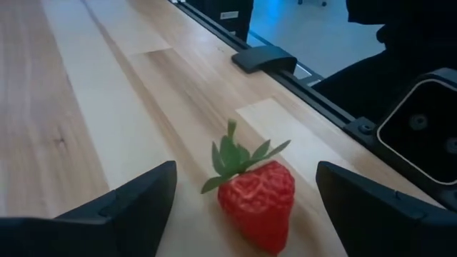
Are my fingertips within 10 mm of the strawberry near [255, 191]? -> No.
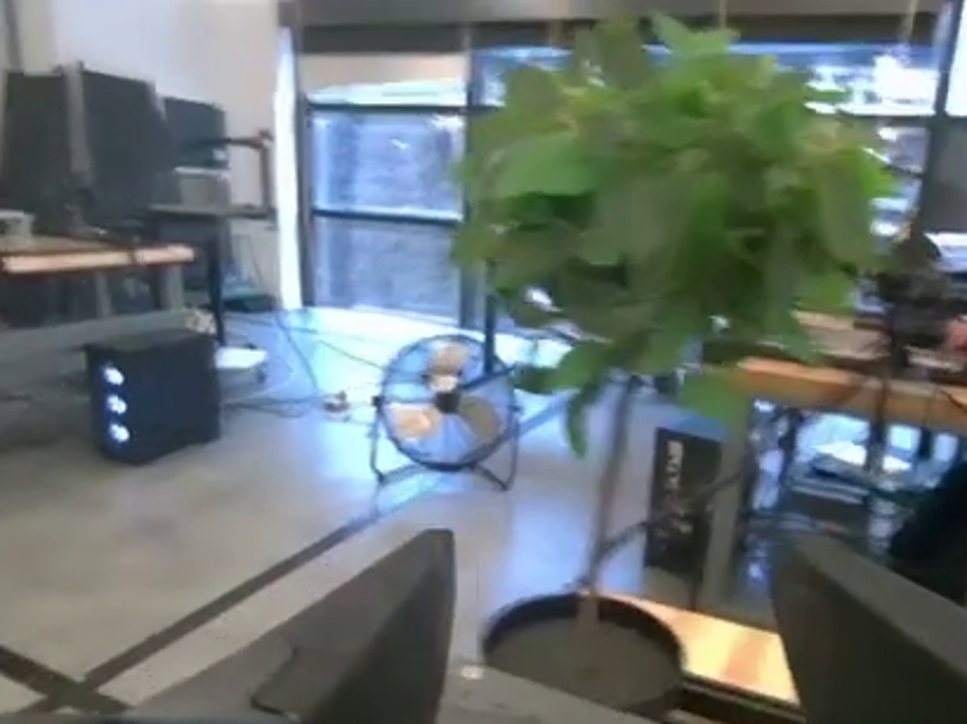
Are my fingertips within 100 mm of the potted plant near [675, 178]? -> No.
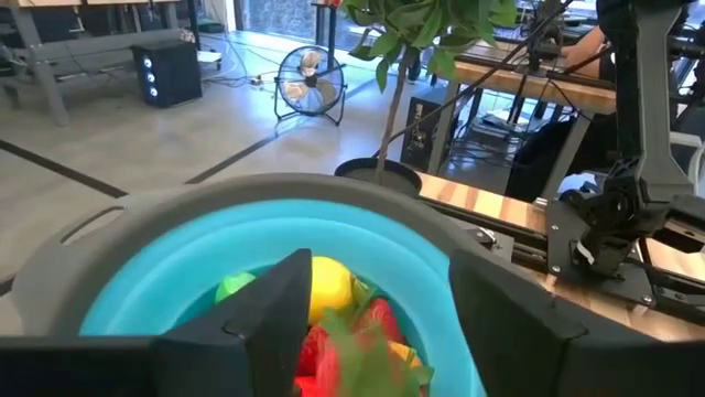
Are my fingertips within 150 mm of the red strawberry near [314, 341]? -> Yes.
